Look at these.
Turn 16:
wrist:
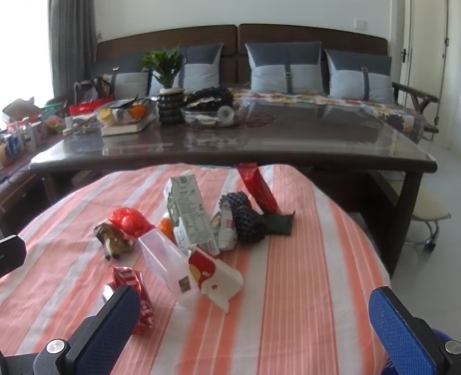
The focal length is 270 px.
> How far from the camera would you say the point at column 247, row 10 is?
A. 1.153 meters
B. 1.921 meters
B
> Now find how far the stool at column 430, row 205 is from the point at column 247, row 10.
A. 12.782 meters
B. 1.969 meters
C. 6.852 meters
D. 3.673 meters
B
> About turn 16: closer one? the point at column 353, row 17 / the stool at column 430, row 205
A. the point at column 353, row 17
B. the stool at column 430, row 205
B
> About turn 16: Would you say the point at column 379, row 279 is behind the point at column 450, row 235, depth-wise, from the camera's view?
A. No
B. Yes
A
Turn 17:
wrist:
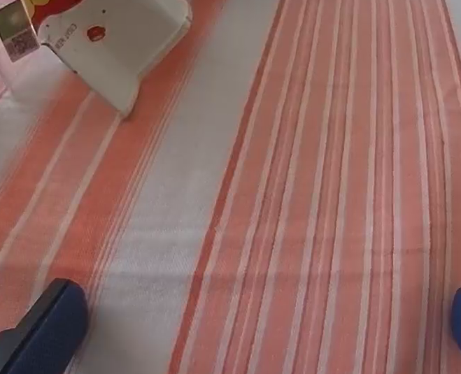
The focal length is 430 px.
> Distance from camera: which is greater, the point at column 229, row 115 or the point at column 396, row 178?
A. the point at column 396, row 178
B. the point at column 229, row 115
B
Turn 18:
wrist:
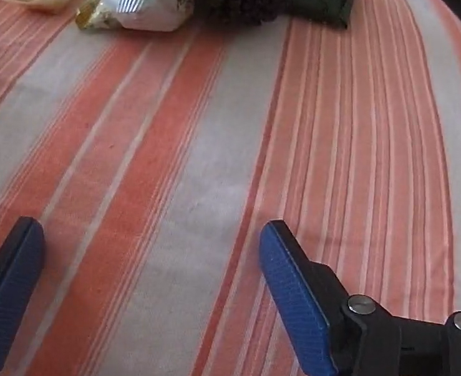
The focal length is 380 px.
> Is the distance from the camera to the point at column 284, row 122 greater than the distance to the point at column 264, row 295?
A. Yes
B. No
A
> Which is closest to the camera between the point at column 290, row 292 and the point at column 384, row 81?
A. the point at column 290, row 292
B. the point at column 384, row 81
A
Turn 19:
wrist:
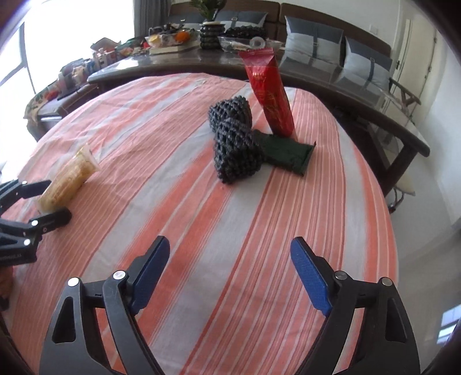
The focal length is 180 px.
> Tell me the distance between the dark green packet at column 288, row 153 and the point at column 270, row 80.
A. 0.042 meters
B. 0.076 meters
B
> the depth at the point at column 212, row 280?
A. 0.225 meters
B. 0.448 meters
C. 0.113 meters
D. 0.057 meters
C
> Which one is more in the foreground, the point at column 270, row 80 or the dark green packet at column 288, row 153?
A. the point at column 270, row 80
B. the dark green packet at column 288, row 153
A
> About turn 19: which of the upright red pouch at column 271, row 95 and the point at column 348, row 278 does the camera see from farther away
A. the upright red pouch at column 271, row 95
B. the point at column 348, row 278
A
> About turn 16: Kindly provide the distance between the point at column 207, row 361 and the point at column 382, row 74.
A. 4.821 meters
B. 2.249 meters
B
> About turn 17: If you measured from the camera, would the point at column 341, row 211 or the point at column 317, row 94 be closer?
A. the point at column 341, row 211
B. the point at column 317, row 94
A
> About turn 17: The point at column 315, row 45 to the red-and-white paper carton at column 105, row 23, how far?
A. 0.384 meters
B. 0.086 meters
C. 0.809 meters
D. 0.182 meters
B
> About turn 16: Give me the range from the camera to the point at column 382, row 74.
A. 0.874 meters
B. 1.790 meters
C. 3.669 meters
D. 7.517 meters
B
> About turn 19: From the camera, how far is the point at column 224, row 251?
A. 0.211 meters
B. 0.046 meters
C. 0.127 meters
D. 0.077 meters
C
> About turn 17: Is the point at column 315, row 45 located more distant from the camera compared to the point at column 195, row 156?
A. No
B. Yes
B
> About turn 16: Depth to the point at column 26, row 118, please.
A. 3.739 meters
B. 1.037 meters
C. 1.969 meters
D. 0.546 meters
B
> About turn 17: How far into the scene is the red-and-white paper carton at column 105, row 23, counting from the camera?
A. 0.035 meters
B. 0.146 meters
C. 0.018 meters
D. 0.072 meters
B
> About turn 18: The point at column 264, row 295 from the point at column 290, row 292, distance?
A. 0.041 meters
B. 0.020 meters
B
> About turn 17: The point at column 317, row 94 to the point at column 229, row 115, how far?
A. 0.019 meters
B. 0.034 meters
B
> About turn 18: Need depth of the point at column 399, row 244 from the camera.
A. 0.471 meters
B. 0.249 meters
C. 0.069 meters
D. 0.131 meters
D
